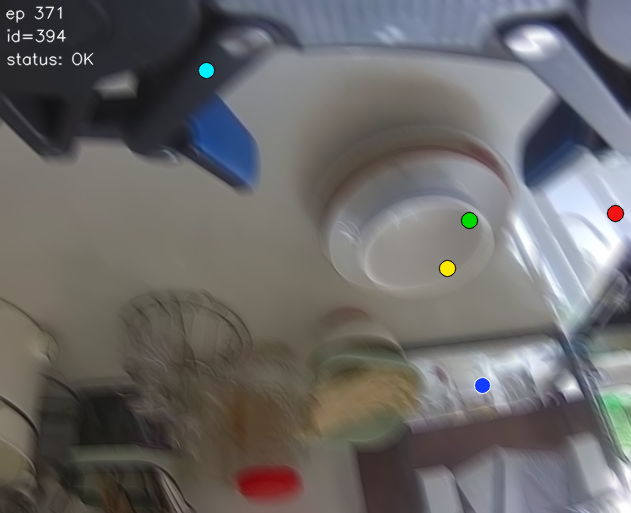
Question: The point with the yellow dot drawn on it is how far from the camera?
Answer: 46.7 cm.

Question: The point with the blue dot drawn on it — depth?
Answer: 72.2 cm.

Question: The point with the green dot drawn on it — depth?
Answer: 43.7 cm.

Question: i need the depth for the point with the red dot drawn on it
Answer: 52.8 cm.

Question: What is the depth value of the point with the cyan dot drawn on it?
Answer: 6.7 cm.

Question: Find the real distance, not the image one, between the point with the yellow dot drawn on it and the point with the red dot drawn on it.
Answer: 26.1 cm.

